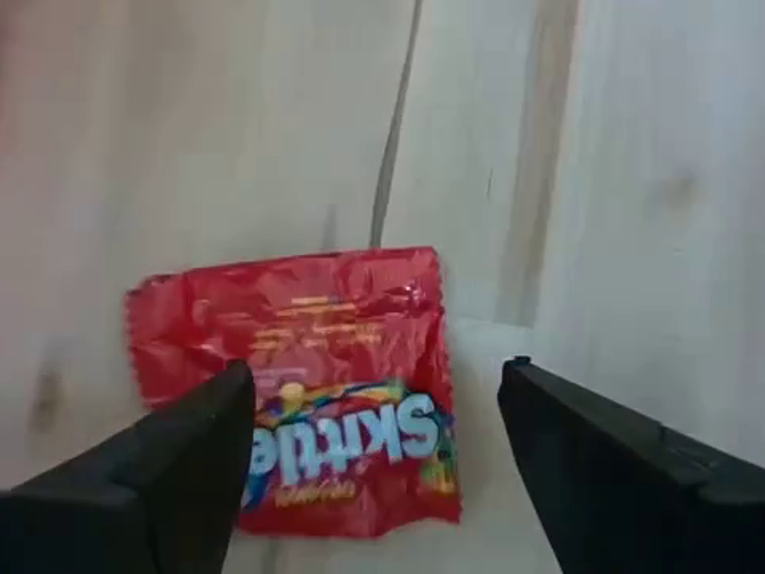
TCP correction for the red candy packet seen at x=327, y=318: 12 mm to the left and 2 mm up
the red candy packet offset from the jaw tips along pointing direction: 29 mm
